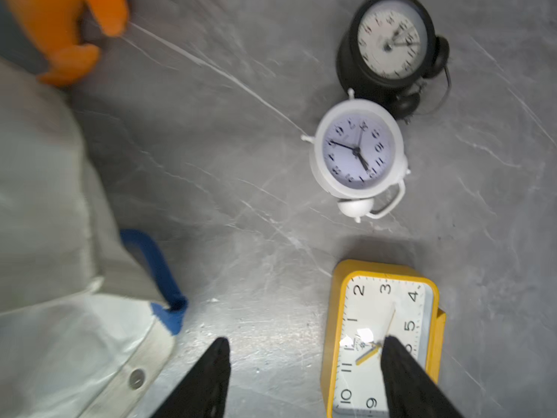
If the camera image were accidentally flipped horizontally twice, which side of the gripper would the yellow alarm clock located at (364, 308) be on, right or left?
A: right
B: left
A
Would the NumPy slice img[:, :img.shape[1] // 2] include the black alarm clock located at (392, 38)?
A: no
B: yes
A
